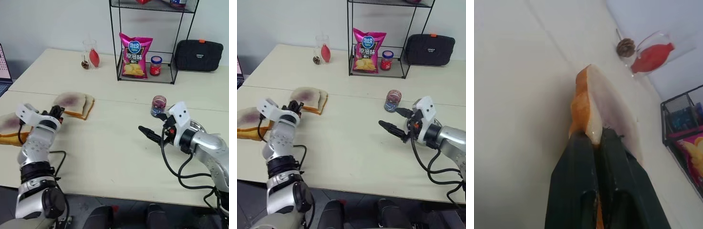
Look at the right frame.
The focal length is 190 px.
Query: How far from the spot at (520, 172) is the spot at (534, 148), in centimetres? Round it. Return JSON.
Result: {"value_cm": 2}
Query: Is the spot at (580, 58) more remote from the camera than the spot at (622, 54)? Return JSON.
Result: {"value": false}
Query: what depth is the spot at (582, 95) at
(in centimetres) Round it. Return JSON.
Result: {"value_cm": 11}
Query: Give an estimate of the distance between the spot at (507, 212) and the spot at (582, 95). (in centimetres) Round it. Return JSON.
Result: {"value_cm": 7}
